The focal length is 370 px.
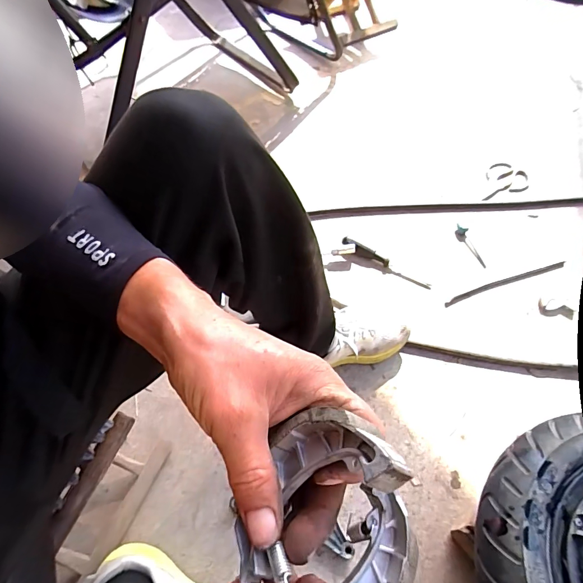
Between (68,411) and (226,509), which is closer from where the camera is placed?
(68,411)

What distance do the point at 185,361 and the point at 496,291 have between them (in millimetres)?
749

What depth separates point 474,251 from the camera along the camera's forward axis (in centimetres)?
84.5

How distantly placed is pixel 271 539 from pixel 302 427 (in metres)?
0.051

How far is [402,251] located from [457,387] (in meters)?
0.305

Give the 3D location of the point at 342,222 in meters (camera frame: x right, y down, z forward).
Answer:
(0.121, -0.165, 0.895)

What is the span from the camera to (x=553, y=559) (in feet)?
1.275

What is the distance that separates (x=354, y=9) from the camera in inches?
60.12

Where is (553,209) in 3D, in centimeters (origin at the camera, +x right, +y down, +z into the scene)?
(63.3, -19.9, 90.6)

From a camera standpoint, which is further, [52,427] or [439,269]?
[439,269]

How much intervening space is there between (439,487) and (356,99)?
1452mm

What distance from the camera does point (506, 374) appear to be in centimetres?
67.4

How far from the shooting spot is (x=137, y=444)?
63.1 cm

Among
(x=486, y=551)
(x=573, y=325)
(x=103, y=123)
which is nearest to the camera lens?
(x=486, y=551)

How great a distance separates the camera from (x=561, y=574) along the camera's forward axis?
0.390 meters

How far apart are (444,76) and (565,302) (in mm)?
1134

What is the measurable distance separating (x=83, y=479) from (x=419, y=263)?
27.59 inches

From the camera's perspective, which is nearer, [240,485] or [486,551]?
[240,485]

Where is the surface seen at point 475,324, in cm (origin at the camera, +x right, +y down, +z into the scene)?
(35.6, 6.3, 72.5)

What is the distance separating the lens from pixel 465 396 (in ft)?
2.150

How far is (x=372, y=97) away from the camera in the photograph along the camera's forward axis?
5.060 ft

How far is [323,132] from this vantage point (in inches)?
66.75

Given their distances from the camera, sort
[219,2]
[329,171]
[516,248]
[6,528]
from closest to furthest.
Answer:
[6,528] → [516,248] → [219,2] → [329,171]
